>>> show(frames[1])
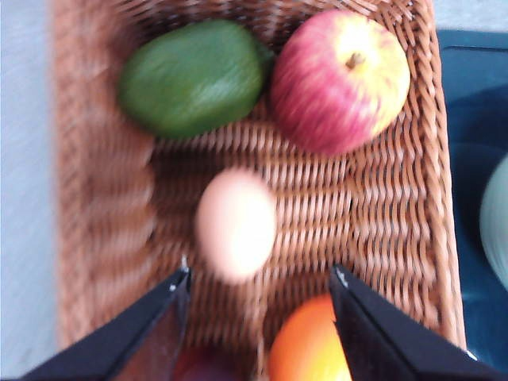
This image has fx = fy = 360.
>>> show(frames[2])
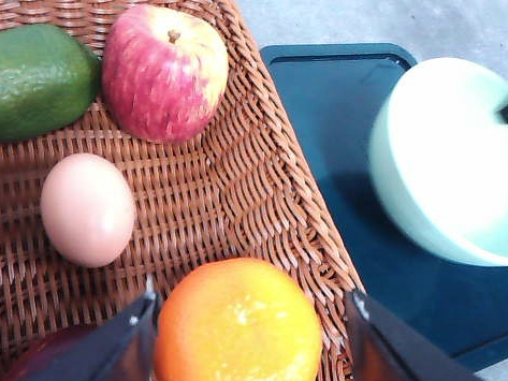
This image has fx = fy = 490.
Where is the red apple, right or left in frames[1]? right
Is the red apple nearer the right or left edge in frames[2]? left
